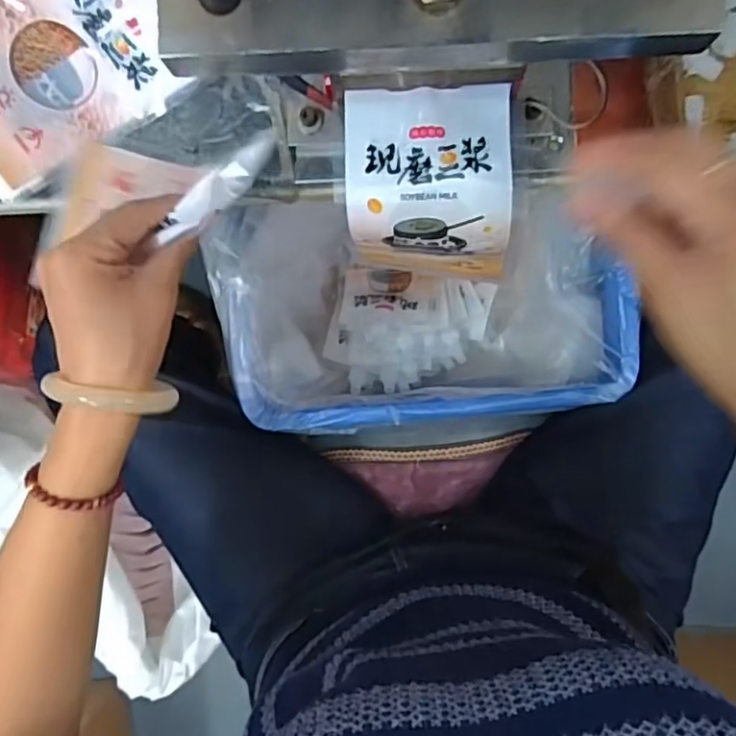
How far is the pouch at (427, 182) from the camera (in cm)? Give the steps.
Edge pixels: (427, 87), (427, 272)
Real size: about 11.5 cm
Size in pixels = 272 - 87 = 185 px
Focal length: about 630 px
Depth = focal length * real size / size in pixels = 630 * 11.5 / 185 = 39.2 cm
